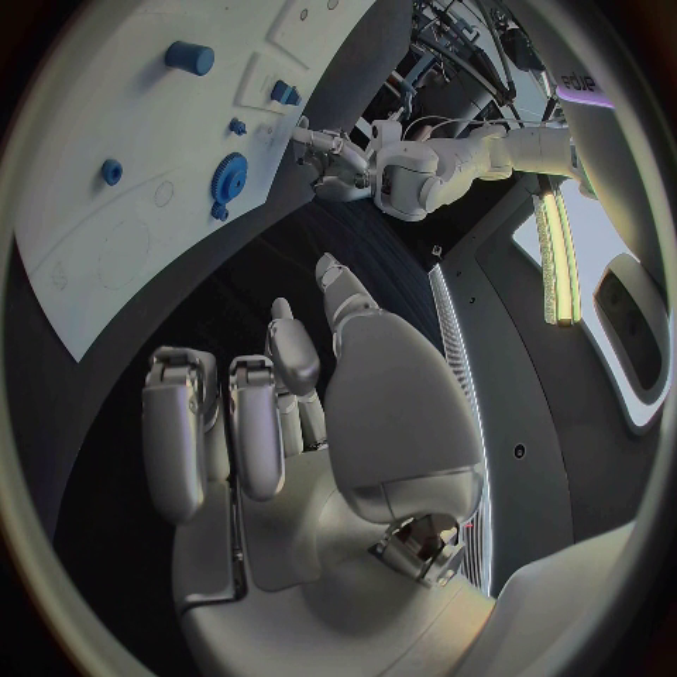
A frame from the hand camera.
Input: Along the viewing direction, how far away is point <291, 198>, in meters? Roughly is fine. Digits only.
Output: 0.51
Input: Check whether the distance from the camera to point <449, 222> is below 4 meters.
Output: Yes.
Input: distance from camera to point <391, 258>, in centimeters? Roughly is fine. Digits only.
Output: 196
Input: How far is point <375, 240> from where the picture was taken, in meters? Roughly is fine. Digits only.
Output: 1.89
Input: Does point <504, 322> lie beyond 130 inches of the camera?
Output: No.
